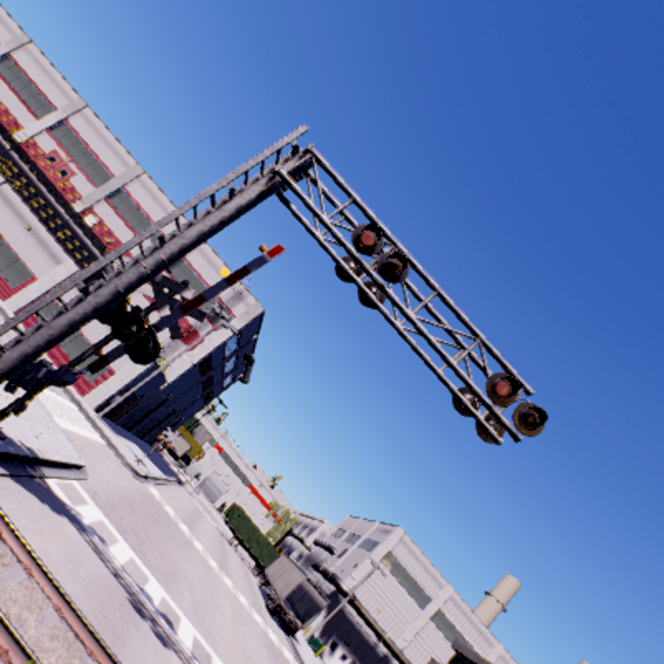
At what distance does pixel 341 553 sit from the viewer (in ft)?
213

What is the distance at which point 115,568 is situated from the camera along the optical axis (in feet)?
40.8

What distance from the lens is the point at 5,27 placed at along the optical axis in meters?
47.2

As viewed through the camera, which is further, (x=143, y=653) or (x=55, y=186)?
(x=55, y=186)

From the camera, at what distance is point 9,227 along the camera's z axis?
3435 cm

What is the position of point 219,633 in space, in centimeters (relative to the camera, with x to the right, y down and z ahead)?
(-393, 1048, 1776)

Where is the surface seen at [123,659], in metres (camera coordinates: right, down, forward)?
(-3.66, 5.74, 8.86)

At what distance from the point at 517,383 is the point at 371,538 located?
185 feet

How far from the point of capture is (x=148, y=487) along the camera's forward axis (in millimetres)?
30595

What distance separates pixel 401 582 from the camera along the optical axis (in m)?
56.3

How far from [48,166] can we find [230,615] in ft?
129

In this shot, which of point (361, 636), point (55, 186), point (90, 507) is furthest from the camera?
point (361, 636)

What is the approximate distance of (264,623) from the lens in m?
31.9

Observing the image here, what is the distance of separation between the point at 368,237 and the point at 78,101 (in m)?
45.8

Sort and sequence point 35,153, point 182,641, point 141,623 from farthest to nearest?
point 35,153
point 182,641
point 141,623

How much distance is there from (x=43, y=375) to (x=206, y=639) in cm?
977

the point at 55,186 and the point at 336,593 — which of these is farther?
the point at 336,593

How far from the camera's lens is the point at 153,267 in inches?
423

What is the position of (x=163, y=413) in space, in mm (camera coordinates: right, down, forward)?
(-17077, 8231, 52246)

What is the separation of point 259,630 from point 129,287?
78.8 ft

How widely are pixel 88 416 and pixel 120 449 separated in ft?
8.41

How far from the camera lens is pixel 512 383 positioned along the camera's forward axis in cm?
1087

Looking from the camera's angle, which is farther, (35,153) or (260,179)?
(35,153)
